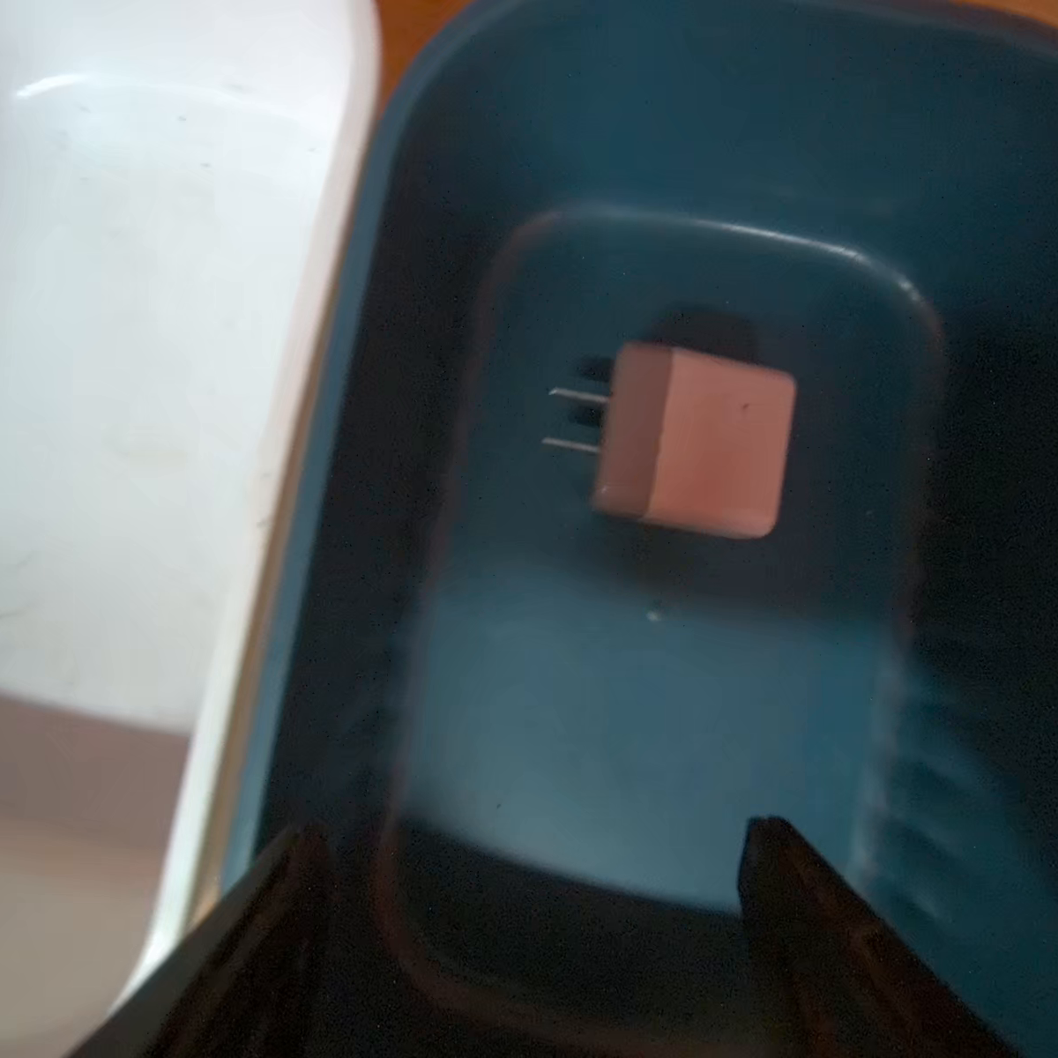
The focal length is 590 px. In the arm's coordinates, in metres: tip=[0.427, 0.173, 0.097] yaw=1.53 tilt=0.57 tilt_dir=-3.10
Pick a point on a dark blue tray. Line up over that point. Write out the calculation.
Dark blue tray: pixel (622, 733)
Spot straight below the gripper: (553, 734)
Gap right in the image ≈ 0.019 m
Gap up in the image ≈ 0.001 m
Image right, in the arm's axes = (cos(yaw), sin(yaw)) = (cos(1.53), sin(1.53)) = (0.041, 0.999)
Image up, in the arm's axes = (-sin(yaw), cos(yaw)) = (-0.999, 0.041)
Move = gap right · image right + gap up · image up = 0.019 · (0.041, 0.999) + 0.001 · (-0.999, 0.041) = (0.000, 0.019) m
Goal = tip + move = (0.427, 0.173) + (0.000, 0.019) = (0.427, 0.192) m
Length of the move = √(0.000² + 0.019²) = 0.019 m
Lined up before the move (within 0.02 m)? 0.019 < 0.02, so yes
